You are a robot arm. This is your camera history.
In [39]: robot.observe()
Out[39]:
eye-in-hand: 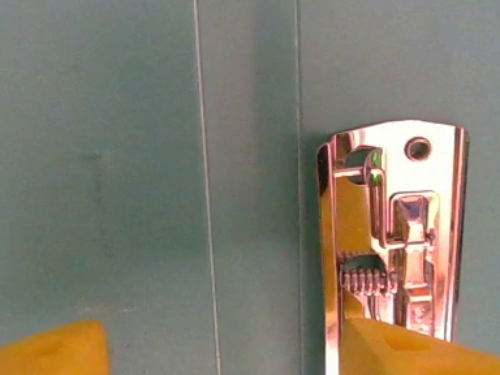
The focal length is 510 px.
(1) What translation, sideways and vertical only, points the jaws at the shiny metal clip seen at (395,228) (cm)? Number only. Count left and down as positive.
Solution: -3.9, -0.7
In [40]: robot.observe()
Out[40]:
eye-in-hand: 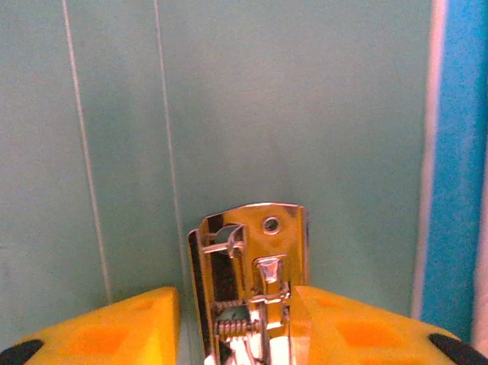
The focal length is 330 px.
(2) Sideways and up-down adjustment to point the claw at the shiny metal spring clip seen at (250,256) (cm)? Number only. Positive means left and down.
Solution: -0.5, -0.9
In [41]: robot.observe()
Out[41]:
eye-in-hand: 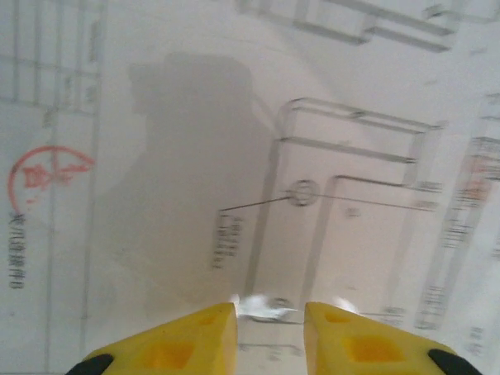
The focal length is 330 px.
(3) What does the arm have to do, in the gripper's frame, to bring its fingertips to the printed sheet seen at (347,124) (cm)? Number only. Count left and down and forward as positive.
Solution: -2.3, -5.0, 2.8
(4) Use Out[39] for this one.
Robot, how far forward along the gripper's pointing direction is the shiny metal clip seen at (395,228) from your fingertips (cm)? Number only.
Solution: 2.8
